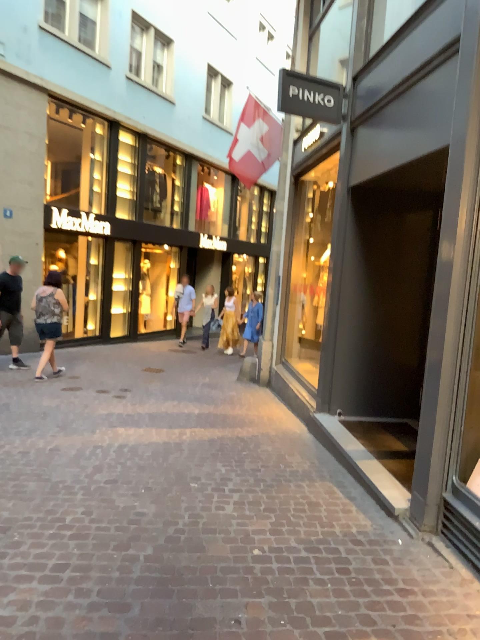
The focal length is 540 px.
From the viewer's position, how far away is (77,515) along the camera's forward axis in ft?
10.1

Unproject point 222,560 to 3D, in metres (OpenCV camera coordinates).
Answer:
(-0.08, 1.21, 2.63)

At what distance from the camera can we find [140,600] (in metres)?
2.26

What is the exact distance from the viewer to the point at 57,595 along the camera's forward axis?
227 centimetres

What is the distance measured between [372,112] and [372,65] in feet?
1.42

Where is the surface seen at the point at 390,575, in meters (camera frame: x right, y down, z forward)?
(0.72, 1.25, 2.56)

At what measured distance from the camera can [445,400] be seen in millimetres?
3002

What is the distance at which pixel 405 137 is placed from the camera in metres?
3.80

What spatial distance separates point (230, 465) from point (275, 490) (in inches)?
23.4

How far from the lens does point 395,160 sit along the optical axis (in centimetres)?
401

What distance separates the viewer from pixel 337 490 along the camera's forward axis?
3.72m

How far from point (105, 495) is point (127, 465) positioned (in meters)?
0.62

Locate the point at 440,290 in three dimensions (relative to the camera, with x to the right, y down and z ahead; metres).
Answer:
(1.12, -0.13, 2.98)

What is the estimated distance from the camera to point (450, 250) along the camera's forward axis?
2.92 meters

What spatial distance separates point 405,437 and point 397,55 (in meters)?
3.05

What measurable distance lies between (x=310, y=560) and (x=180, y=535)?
27.9 inches

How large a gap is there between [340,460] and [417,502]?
1230 mm

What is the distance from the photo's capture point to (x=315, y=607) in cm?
225
